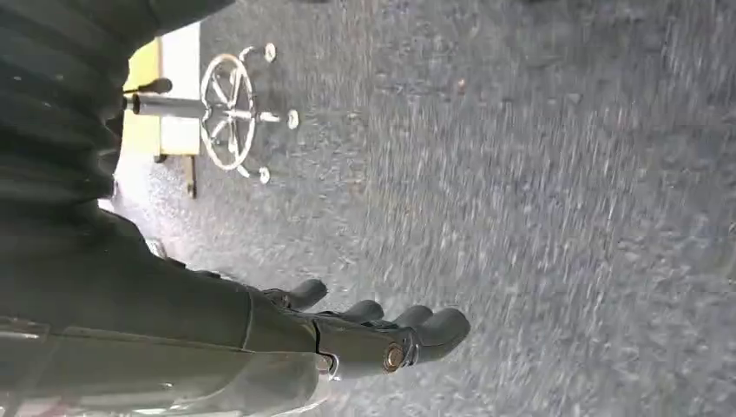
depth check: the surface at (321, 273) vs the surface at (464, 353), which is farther The surface at (321, 273).
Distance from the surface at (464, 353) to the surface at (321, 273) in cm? About 38.6 cm.
